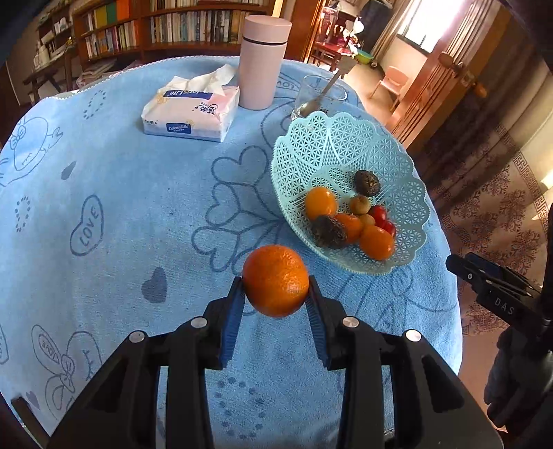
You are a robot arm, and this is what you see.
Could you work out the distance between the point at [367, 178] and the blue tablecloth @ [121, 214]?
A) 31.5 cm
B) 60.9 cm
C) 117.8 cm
A
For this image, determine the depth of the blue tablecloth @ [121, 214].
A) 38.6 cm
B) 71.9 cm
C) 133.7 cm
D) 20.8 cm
D
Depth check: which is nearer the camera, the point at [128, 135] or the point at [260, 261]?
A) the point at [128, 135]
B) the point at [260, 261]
B
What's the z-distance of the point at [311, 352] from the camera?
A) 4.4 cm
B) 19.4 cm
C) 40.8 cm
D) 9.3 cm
B
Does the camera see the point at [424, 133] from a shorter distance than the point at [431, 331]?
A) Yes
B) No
B
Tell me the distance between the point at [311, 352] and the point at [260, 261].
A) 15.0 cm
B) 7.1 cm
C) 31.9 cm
A
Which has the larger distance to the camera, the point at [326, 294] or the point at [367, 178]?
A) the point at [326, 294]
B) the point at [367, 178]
B
